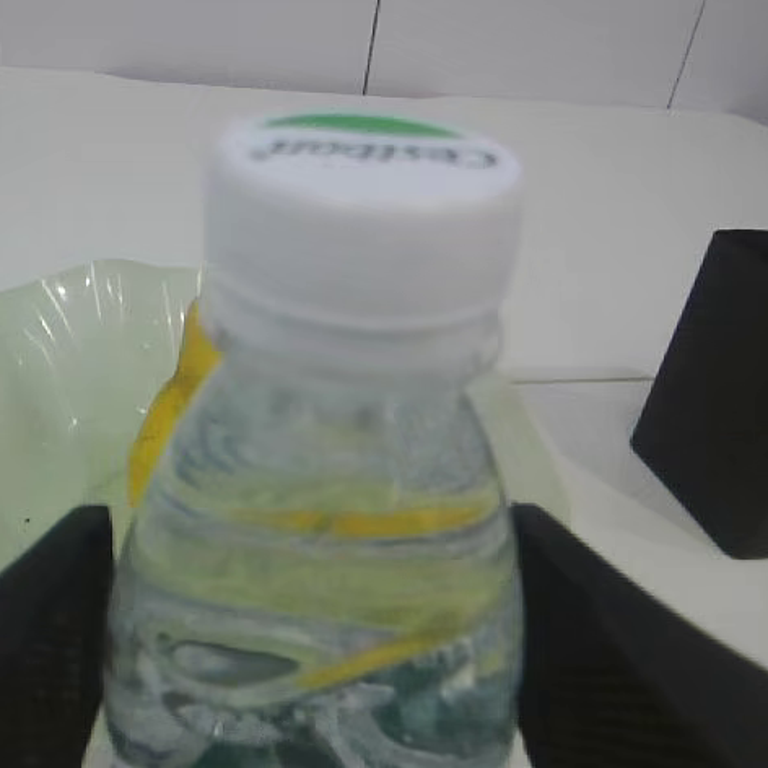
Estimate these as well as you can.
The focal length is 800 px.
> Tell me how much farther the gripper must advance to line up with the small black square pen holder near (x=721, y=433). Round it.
17 cm
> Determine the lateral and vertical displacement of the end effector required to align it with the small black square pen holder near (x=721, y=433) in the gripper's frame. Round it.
16 cm to the right, 7 cm down
